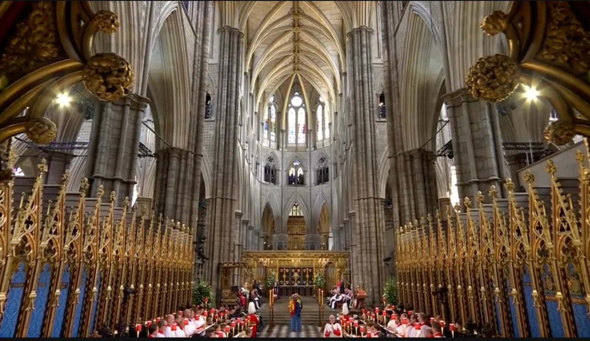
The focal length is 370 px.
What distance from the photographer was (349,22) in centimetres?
2272

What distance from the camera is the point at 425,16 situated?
40.1 feet

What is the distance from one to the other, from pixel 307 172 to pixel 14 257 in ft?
110

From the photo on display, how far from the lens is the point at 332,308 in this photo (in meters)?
17.6

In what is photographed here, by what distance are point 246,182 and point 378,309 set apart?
18438 millimetres

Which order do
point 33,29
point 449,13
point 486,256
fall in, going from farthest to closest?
point 449,13, point 486,256, point 33,29

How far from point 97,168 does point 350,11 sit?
18616 mm

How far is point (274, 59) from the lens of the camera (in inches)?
1313

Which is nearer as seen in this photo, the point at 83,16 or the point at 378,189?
the point at 83,16

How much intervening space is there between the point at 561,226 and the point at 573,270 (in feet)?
1.73

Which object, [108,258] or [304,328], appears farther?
[304,328]

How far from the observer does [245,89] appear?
2761 cm

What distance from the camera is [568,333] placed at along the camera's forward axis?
161 inches

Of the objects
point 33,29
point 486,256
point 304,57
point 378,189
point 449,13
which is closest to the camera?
point 33,29

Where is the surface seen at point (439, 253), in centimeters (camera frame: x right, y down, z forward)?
(324, 185, 838)

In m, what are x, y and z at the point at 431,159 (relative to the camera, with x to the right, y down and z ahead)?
(5.28, -0.41, 14.42)

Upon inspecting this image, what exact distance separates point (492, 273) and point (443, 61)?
6366 mm

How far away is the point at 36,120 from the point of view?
90.0 inches

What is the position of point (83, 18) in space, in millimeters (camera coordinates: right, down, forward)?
(-1356, -974, 2398)

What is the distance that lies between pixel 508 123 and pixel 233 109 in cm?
1371

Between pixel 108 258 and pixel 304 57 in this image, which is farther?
pixel 304 57

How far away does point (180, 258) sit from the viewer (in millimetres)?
10844

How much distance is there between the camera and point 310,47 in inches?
1254
